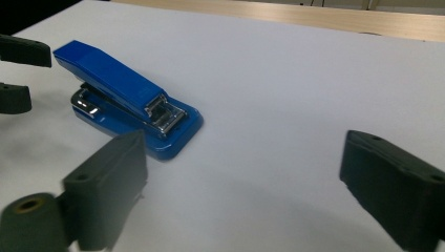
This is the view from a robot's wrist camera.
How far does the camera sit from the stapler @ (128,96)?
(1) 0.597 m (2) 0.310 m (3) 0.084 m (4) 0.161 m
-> (4)
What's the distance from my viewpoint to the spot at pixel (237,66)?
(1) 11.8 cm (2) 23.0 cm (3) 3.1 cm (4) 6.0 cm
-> (2)
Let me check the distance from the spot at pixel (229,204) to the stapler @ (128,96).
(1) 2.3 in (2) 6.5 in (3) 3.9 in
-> (3)
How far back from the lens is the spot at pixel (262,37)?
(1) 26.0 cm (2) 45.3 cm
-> (1)
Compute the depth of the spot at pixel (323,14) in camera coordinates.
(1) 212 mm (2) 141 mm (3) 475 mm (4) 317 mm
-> (4)
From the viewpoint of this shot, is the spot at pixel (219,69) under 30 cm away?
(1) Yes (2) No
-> (1)
